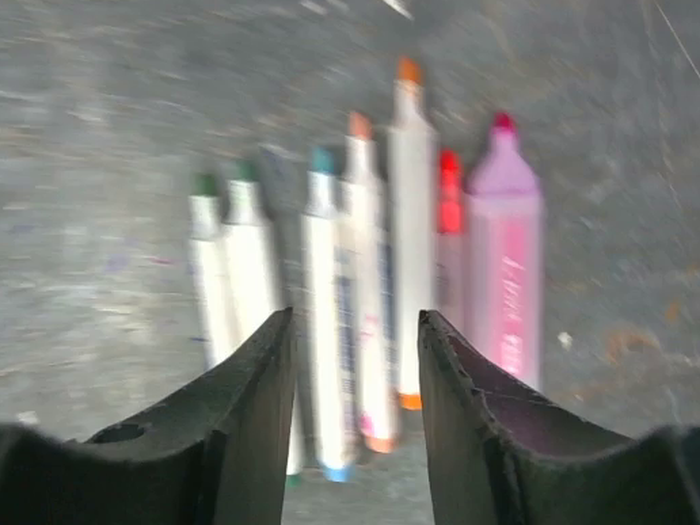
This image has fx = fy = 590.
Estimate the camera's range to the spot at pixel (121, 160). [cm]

Approximately 18.8 cm.

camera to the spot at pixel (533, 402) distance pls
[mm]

Approximately 88 mm.

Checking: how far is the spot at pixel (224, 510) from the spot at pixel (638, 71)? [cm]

Approximately 18.0 cm.

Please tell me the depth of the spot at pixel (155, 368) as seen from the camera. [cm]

Approximately 20.3 cm.

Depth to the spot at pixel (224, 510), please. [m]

Approximately 0.070 m.

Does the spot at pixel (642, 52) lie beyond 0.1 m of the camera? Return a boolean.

True

